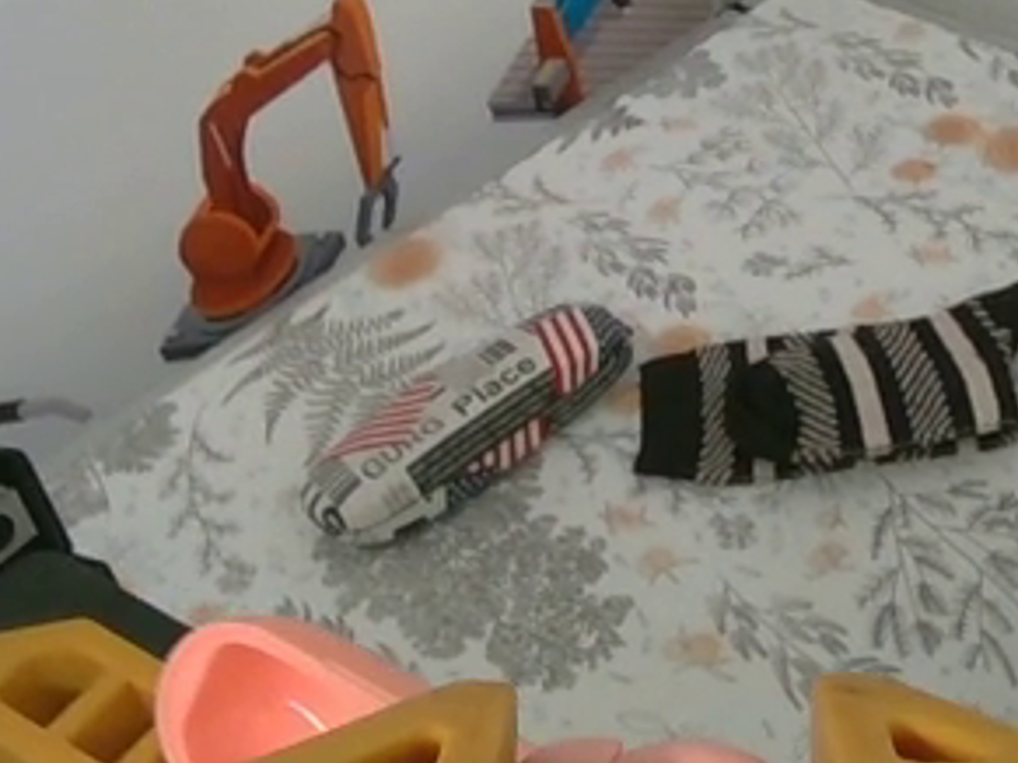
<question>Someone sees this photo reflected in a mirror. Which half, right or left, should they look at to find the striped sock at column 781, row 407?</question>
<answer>left</answer>
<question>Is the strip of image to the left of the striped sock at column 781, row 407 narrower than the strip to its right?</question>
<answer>no</answer>
